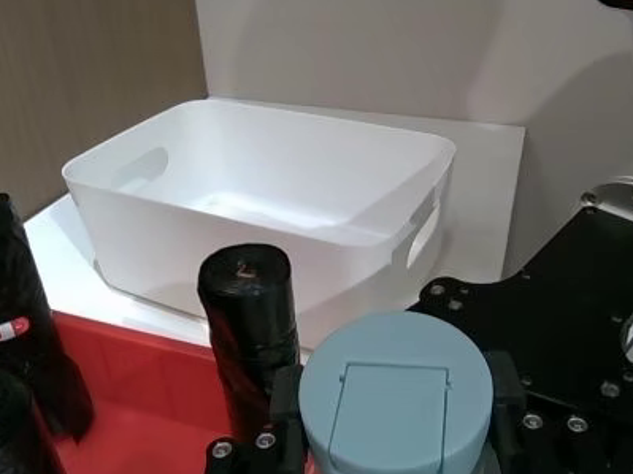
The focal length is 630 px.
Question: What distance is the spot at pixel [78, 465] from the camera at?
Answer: Looking through the camera, the spot at pixel [78, 465] is about 423 millimeters away.

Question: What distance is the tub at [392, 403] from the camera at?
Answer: Looking through the camera, the tub at [392, 403] is about 163 millimeters away.

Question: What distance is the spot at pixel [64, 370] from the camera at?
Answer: Looking through the camera, the spot at pixel [64, 370] is about 428 millimeters away.

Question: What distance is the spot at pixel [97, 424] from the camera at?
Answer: Looking through the camera, the spot at pixel [97, 424] is about 448 millimeters away.

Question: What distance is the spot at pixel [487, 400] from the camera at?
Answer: Looking through the camera, the spot at pixel [487, 400] is about 161 millimeters away.

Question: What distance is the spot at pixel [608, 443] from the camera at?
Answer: Looking through the camera, the spot at pixel [608, 443] is about 187 millimeters away.

